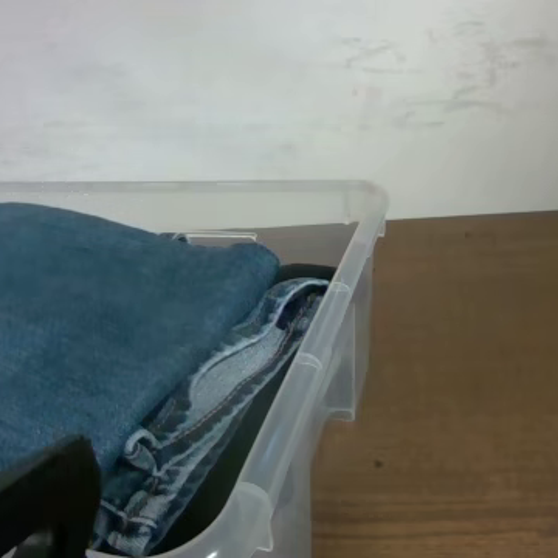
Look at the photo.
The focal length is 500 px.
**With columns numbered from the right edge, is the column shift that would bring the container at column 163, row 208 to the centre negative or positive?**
negative

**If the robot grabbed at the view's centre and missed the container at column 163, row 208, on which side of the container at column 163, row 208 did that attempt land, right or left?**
right

